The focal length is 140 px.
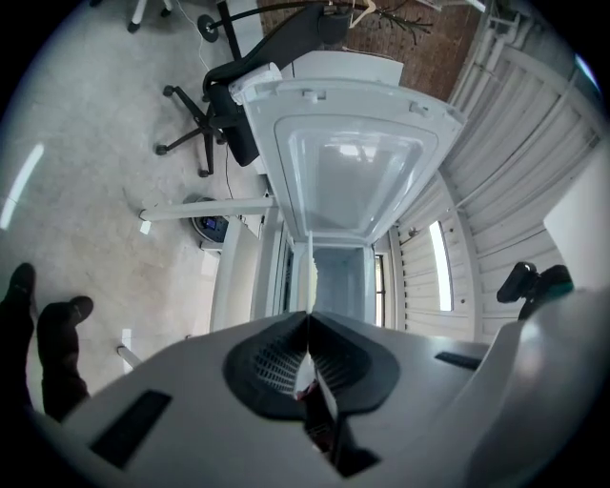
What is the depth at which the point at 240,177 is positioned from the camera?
1.241 m

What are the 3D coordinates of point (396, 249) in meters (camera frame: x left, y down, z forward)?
(-1.733, 0.195, 2.558)

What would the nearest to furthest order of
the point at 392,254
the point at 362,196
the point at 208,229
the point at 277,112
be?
1. the point at 277,112
2. the point at 362,196
3. the point at 208,229
4. the point at 392,254

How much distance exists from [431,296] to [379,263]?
1.199 m

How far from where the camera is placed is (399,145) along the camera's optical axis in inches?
4.50

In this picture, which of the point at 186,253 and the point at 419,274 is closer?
the point at 186,253

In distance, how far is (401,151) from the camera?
0.120 meters

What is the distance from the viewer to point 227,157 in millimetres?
988

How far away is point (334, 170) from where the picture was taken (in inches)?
6.37

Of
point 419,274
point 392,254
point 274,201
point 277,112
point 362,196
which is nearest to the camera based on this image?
point 277,112

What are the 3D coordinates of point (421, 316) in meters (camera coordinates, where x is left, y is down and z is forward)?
(-1.718, 1.177, 1.664)

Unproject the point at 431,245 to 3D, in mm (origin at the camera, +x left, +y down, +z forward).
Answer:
(-1823, 90, 1730)

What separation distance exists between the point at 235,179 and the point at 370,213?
1319 millimetres

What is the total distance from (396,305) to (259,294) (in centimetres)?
271.8

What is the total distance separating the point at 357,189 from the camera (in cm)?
18.5

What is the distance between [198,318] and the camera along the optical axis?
2.541 ft

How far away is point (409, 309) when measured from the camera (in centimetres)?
199.4

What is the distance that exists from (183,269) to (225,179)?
0.756m

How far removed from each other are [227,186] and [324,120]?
123.2cm

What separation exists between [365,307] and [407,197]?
0.828ft

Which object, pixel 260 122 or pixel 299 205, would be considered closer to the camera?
pixel 260 122

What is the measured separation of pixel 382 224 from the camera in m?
0.249
